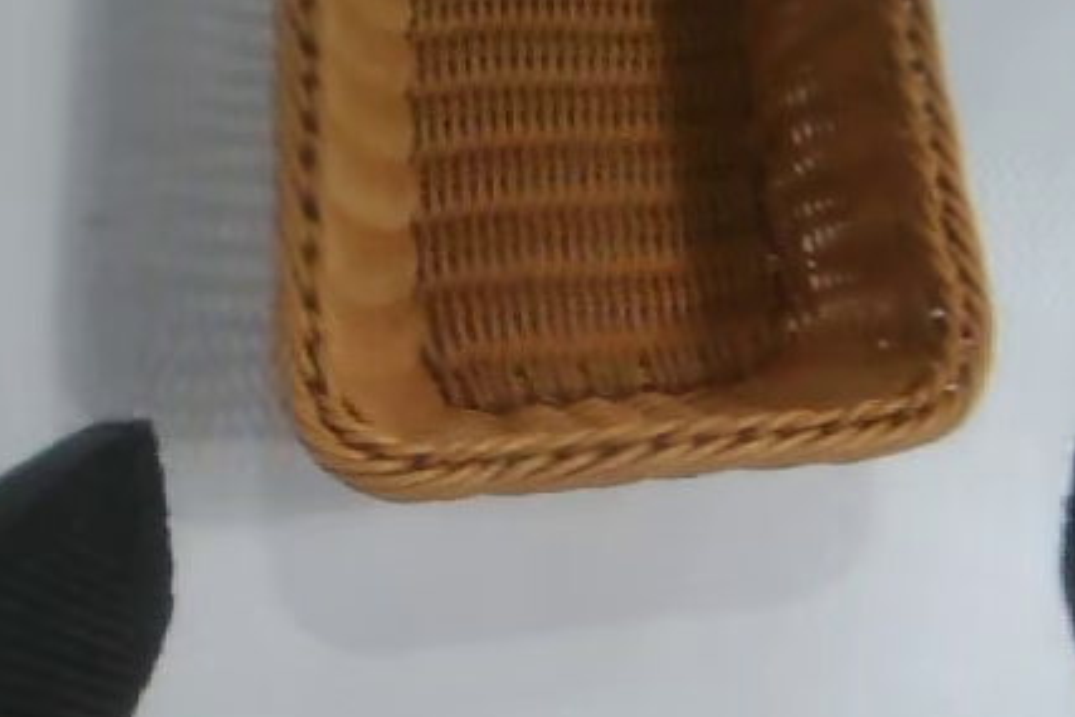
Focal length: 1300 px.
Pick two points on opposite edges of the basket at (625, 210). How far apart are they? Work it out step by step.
True size ≈ 18.3 cm
Edge pixels: (282, 85), (939, 76)
Size in pixels = √((939 − 282)² + (85 − 76)²) = 657 px
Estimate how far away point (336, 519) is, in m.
0.402
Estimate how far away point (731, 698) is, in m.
0.408
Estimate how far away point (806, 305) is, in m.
0.419
